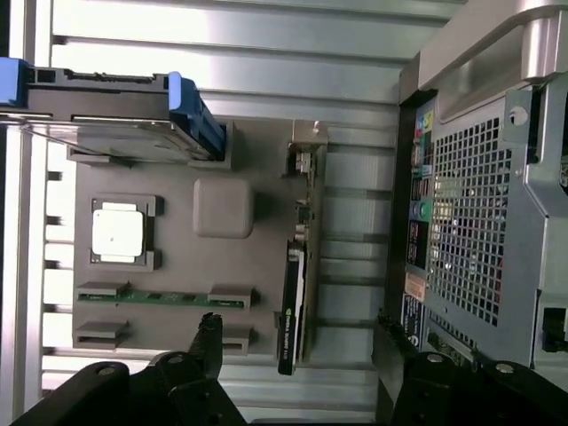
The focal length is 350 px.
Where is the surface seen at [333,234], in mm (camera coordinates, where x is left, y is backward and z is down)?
(-45, -317, 16)

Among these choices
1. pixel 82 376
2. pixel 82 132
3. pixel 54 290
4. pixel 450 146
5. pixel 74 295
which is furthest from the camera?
pixel 54 290

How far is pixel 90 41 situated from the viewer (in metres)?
0.311

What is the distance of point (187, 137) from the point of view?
0.190 meters

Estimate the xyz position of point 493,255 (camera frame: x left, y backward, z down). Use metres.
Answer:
(-0.112, -0.185, 0.020)

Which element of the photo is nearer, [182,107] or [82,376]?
[82,376]

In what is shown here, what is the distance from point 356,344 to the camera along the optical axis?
1.051ft

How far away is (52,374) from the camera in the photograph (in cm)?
31.8

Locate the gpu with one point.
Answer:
(298, 257)

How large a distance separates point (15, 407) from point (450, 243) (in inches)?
15.71

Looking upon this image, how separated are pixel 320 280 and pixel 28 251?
0.267 metres

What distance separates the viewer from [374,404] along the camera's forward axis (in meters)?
0.322

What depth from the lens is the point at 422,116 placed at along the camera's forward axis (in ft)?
0.935

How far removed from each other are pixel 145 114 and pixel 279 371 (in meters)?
0.189

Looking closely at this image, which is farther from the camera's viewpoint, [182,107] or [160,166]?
[160,166]

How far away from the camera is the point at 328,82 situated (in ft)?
1.025

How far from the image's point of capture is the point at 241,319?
31.1 centimetres

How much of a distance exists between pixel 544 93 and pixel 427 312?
165 millimetres
